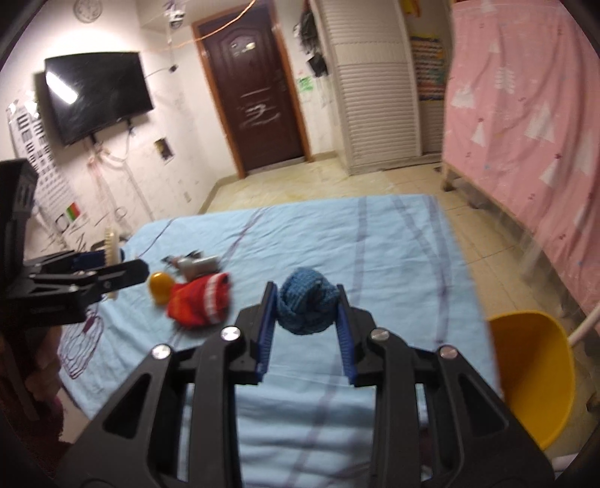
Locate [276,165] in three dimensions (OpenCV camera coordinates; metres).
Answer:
(-0.319, -0.833, 2.608)

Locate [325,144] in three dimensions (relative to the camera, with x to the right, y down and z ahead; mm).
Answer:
(244, -1043, 2478)

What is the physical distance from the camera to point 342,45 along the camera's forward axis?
1.348m

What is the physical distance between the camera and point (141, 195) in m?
1.240

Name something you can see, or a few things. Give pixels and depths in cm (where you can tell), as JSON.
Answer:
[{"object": "white louvred cabinet", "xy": [371, 86], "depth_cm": 156.9}, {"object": "blue knitted ball", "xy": [306, 306], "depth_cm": 10.1}, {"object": "yellow bin", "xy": [533, 372]}, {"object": "brown door", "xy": [255, 90], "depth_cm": 210.8}, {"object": "wall TV", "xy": [98, 94]}]

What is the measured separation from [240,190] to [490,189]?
2242mm

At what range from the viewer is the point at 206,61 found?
174.5 centimetres

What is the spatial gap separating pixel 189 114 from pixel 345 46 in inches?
67.99

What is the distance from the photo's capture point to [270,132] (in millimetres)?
2398

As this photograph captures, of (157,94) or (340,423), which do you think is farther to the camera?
(157,94)

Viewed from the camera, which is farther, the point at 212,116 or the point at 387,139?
the point at 212,116

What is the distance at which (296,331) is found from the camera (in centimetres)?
10.6

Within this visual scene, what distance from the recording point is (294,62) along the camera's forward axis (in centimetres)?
187.3

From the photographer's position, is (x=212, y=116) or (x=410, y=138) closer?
(x=410, y=138)

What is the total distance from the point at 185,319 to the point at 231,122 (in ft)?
8.396

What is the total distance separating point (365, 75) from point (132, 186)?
191.6 cm

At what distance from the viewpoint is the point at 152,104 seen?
4.127 ft

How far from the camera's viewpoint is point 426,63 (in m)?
1.429
